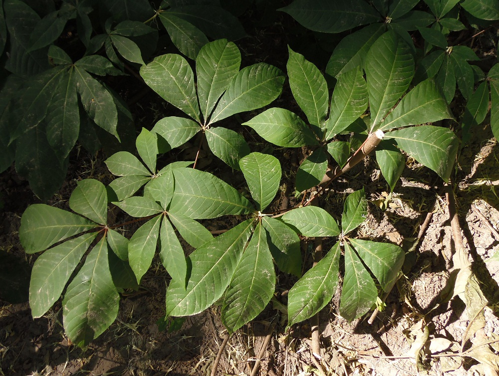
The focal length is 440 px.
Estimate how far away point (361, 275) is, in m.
0.47
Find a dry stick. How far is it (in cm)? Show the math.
Position in the image: (410, 249)
Edge pixels: (369, 324), (437, 197)
Size in pixels = sqrt((437 - 369)^2 + (324 - 197)^2) = 144 px
True size ≈ 20.0 cm
Distance from the camera = focal length * true size / size in pixels = 440 * 20.0 / 144 = 61.1 cm
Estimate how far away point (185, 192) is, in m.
0.46
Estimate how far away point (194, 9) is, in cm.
52.0
